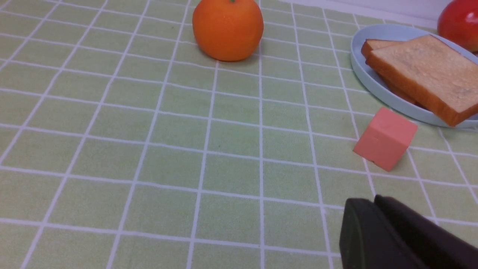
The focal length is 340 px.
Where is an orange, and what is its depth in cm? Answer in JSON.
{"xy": [228, 29], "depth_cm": 33.5}
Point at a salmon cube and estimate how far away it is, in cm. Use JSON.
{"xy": [385, 138], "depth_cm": 28.4}
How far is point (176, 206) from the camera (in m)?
0.24
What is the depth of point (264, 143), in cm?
29.7
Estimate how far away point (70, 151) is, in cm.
25.5
